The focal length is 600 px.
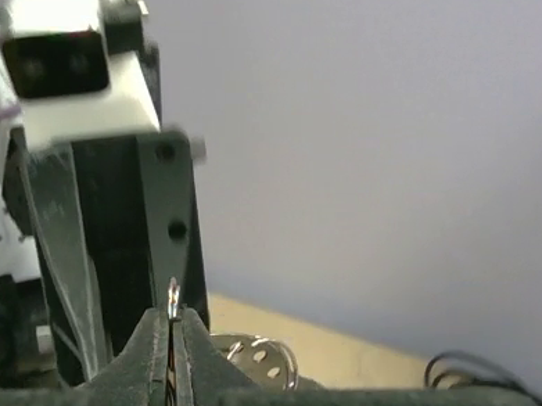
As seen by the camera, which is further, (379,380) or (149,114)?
(379,380)

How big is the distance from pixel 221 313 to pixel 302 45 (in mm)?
340

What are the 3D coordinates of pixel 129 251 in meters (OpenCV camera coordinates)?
(-0.060, 0.021, 0.249)

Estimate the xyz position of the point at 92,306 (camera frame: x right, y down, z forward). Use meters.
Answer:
(-0.065, 0.038, 0.213)

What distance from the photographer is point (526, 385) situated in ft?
2.67

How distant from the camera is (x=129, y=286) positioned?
25.1 cm

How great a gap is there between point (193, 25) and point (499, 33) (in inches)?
12.49

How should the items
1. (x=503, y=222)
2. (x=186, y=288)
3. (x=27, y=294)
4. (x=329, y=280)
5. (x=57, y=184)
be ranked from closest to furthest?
(x=57, y=184) < (x=186, y=288) < (x=27, y=294) < (x=503, y=222) < (x=329, y=280)

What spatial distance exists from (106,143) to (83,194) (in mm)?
23

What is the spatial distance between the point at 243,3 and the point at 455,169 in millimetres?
301

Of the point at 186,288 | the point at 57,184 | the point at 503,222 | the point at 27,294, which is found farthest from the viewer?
the point at 503,222

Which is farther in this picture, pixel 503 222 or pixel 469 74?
pixel 503 222

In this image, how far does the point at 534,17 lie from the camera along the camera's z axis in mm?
634

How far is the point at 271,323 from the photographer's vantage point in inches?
30.39

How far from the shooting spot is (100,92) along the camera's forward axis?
24.8cm

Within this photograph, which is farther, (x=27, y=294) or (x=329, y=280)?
(x=329, y=280)

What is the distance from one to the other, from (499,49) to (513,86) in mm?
43

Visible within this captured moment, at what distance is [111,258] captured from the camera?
0.811 ft

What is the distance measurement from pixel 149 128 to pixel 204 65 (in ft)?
1.45

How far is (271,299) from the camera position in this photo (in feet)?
2.62

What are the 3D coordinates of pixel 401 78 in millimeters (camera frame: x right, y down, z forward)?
(137, -134, 672)

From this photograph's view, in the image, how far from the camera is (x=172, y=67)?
2.243 ft

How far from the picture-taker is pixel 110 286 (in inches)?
9.77
